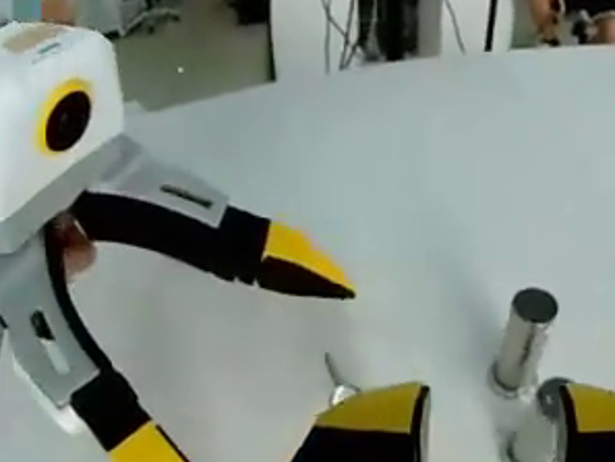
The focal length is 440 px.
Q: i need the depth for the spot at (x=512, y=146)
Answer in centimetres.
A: 34.3 centimetres.
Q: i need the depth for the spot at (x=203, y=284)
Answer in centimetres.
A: 28.7 centimetres.
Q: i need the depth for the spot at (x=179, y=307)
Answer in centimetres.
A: 27.5 centimetres.
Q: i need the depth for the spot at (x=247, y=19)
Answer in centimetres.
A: 337.7 centimetres.
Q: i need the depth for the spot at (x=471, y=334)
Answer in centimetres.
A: 22.2 centimetres.
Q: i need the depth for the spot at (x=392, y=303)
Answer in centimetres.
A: 24.8 centimetres.
